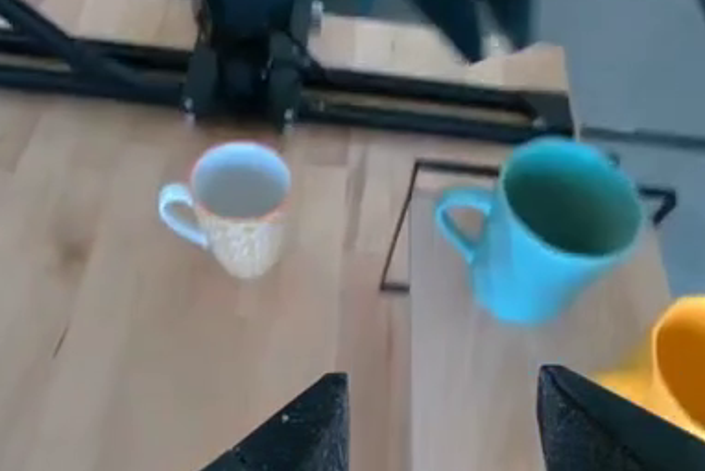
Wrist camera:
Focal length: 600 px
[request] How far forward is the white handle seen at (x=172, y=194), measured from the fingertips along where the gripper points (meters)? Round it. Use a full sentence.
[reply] The along-axis distance from the fingertips to the white handle seen at (x=172, y=194) works out to 0.39 m.
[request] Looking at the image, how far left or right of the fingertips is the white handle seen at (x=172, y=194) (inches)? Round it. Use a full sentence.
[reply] The horizontal offset in the image from the tool tip to the white handle seen at (x=172, y=194) is 7 in to the left.
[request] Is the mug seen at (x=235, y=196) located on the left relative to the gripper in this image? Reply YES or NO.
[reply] YES
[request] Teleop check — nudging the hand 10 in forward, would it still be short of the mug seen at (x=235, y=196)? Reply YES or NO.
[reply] YES
